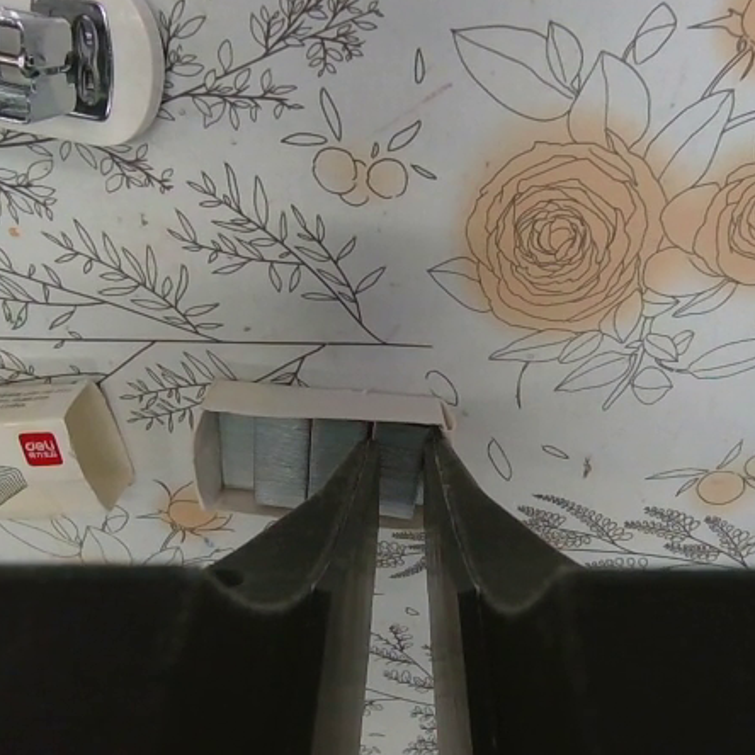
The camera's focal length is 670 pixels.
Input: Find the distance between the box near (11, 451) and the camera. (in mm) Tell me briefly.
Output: Depth: 147 millimetres.
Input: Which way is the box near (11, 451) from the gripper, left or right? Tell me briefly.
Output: Left!
